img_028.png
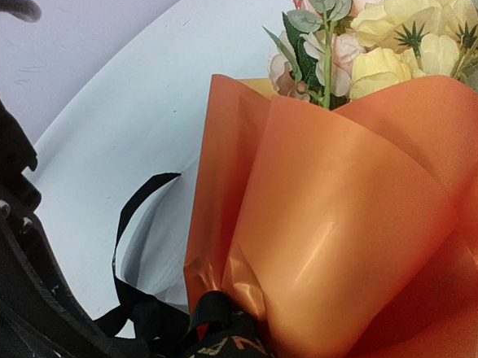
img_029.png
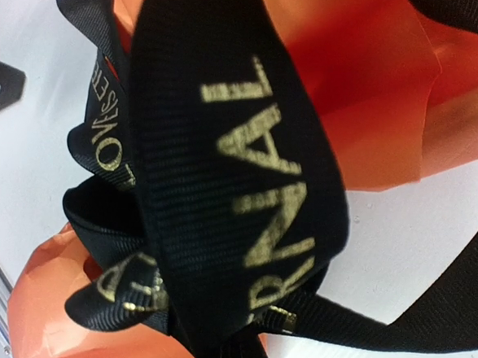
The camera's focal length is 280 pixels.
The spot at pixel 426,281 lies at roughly 113 mm from the camera.
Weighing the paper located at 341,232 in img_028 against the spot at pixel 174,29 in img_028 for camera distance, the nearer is the paper located at 341,232 in img_028.
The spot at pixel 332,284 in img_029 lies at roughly 128 mm from the camera.
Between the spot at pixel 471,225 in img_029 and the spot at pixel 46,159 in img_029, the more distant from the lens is the spot at pixel 46,159 in img_029.
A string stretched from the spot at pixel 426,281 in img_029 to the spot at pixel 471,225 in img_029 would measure 36 mm.
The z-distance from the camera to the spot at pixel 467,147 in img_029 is 106 mm.
